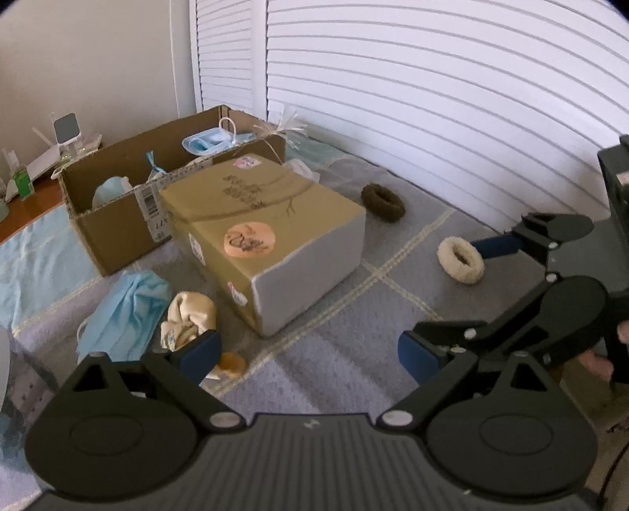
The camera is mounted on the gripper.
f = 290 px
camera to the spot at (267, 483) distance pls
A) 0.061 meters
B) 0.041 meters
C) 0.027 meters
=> B
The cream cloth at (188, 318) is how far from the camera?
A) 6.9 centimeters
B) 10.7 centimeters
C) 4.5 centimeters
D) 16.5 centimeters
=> D
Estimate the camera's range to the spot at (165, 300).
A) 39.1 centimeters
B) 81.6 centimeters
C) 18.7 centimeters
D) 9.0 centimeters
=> C
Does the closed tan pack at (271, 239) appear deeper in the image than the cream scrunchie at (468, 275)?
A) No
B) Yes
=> A
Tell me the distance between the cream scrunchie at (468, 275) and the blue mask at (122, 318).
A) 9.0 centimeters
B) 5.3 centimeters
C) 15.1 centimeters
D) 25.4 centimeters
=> D
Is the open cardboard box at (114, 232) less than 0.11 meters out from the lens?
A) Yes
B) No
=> B
